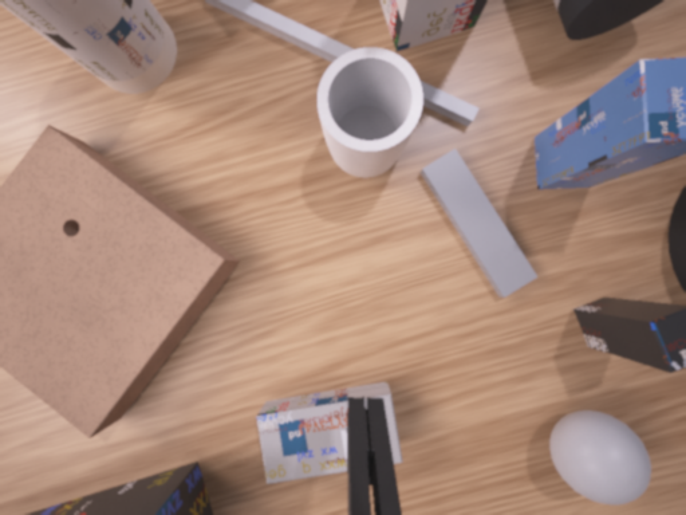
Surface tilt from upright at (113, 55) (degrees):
0
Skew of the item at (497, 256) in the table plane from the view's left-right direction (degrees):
58
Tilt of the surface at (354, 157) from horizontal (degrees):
89
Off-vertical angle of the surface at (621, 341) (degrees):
0
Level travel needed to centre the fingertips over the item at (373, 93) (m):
0.124
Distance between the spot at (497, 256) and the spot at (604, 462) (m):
0.109
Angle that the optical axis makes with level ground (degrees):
87
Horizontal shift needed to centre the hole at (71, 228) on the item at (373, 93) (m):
0.168
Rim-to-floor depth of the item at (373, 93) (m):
0.046
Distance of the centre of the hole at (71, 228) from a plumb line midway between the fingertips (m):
0.169
